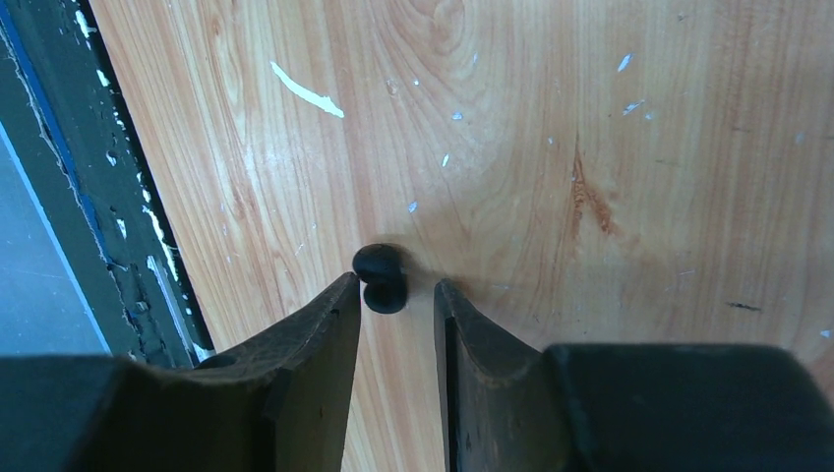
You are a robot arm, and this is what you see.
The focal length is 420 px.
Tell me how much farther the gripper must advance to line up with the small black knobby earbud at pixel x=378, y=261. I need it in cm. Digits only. 0.8
